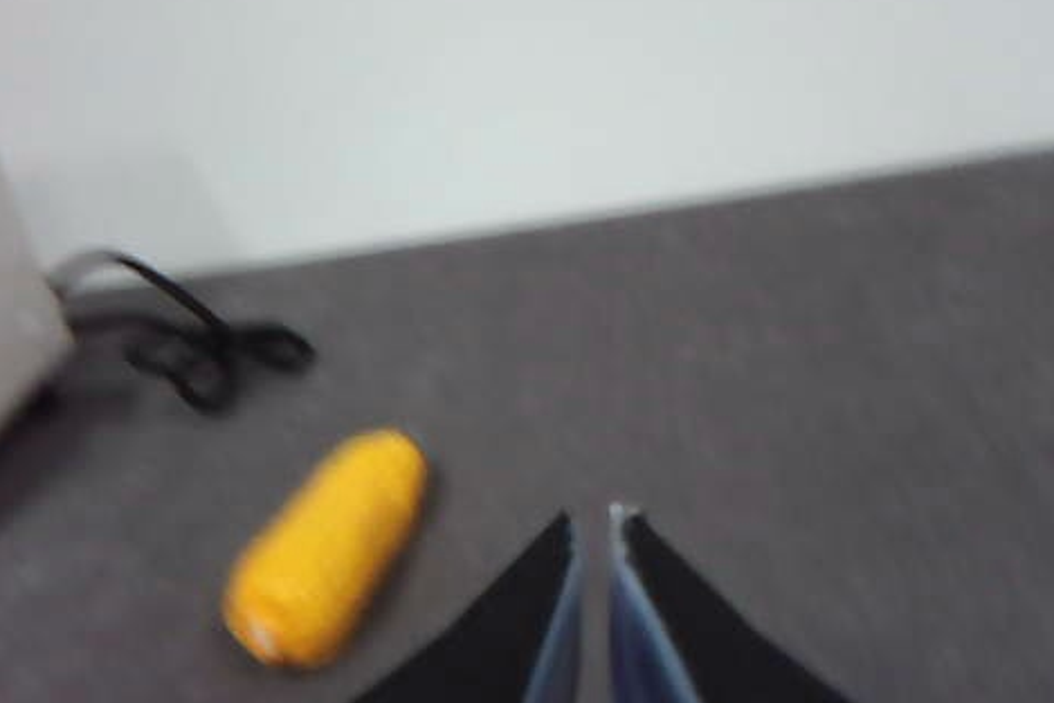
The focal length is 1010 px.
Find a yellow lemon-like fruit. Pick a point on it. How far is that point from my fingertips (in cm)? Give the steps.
Where the fingertips would meet: at (606, 535), depth ≈ 13.4 cm
Yellow lemon-like fruit: at (306, 578), depth ≈ 37.7 cm
Forward = object depth − fingertip depth = 37.7 − 13.4 = 24.3 cm
Right of the fingertips ≈ -11.1 cm
Down from the fingertips ≈ 6.3 cm
Total distance = √(forward² + right² + down²) = √(24.3² + (-11.1)² + 6.3²) = 27.4 cm
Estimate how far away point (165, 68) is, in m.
0.719
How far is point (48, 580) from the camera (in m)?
0.458
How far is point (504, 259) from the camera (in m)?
0.744
